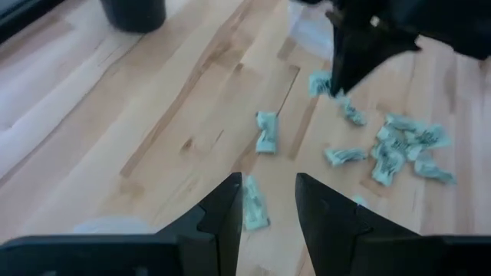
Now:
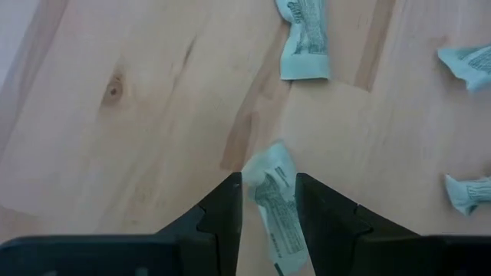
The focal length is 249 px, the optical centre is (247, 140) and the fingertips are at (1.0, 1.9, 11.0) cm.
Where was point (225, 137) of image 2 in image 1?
[229, 171]
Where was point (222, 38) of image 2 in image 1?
[234, 132]
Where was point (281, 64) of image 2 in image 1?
[256, 145]
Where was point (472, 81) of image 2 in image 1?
[334, 162]
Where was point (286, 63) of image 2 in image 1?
[258, 144]
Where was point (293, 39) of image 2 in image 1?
[262, 135]
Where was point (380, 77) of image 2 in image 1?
[299, 155]
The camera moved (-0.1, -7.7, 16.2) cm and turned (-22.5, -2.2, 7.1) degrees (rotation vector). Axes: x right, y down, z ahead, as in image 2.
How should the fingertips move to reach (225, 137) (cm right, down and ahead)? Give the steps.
Match in image 1: (229, 171)
Lens distortion: small
Corrected for the turn = (229, 171) rotated by (22.5, 2.2, -7.1) degrees = (236, 73)
Disparity in y = 73 - 137 = -64 px
Pixels from centre = 73 - 140 = -67 px
Depth = (focal length * move down - pixels from centre * move ahead) / disparity = (249 * (-7.7) - (-67) * 16.2) / (-64) = (-1917.3 - (-1085.4)) / (-64) = -831.9 / (-64) = 13.0 cm
Right of the camera = (x - centre x) * depth / focal length = (225 - 247) * 13.0 / 249 = -1.1 cm
Down from the camera = (y - centre y) * depth / focal length = (137 - 140) * 13.0 / 249 = -0.2 cm
Offset = (right, down, depth) - fingertips = (-1.1, -0.2, 13.0) - (1.0, 1.9, 11.0) = (-2.1, -2.1, 2.0) cm
Would the fingertips close on that exact spot? no
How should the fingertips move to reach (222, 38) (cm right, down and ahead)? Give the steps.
Match in image 1: (234, 132)
Lens distortion: small, but the parallax is too slight for a reliable depth
Estimated depth ≈ 12.9 cm
Right of the camera = (x - centre x) * depth / focal length = (222 - 247) * 12.9 / 249 = -1.3 cm
Down from the camera = (y - centre y) * depth / focal length = (38 - 140) * 12.9 / 249 = -5.3 cm
Offset = (right, down, depth) - fingertips = (-1.3, -5.3, 12.9) - (1.0, 1.9, 11.0) = (-2.3, -7.2, 1.9) cm
Would the fingertips close on that exact spot? no
